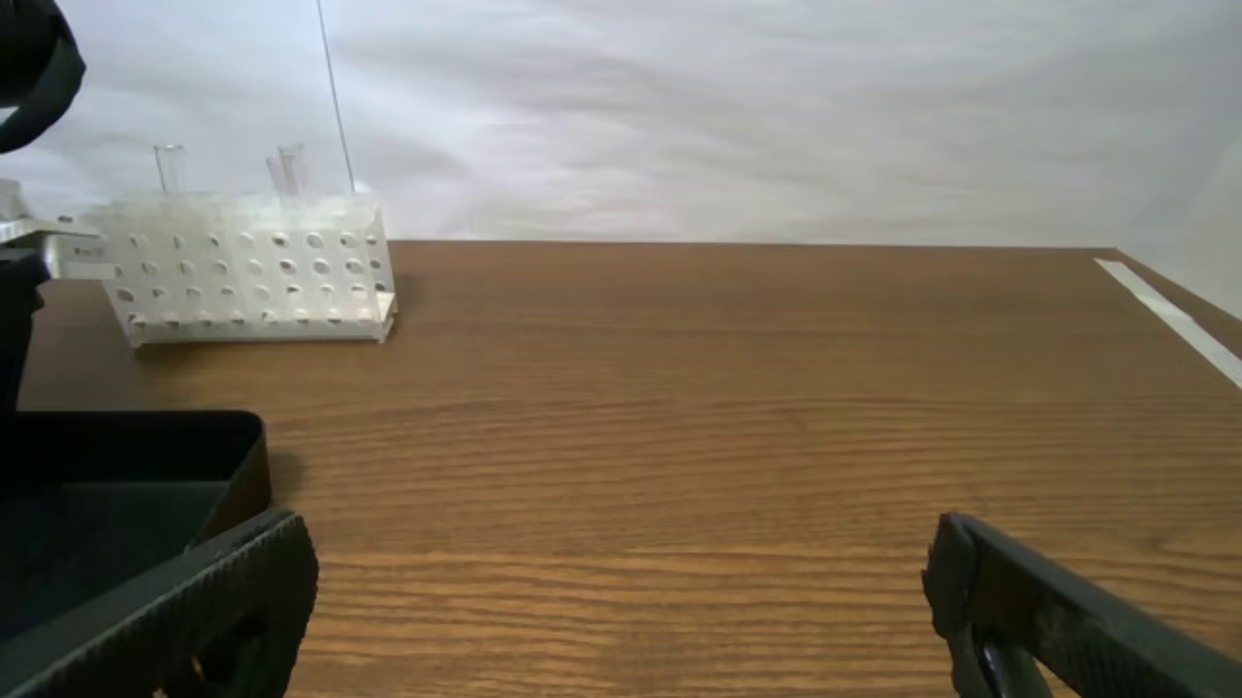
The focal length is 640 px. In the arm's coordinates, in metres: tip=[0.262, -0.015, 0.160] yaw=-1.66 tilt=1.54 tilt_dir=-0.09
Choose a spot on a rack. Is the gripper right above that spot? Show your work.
Rack: pixel (245, 272)
Where the gripper would land: below the image
Offset right in the image ≈ -0.252 m
Offset up in the image ≈ 0.313 m
Image right, in the arm's axes = (cos(yaw), sin(yaw)) = (cos(-1.66), sin(-1.66)) = (-0.089, -0.996)
Image up, in the arm's axes = (-sin(yaw), cos(yaw)) = (0.996, -0.089)
Move = offset right × image right + offset up × image up = -0.252 × (-0.089, -0.996) + 0.313 × (0.996, -0.089) = (0.334, 0.223) m
Target = tip + move = (0.262, -0.015) + (0.334, 0.223) = (0.596, 0.208) m
Distance to move = √(0.334² + 0.223²) = 0.402 m
Lined up (within 0.02 m)? 0.402 ≥ 0.02, so no
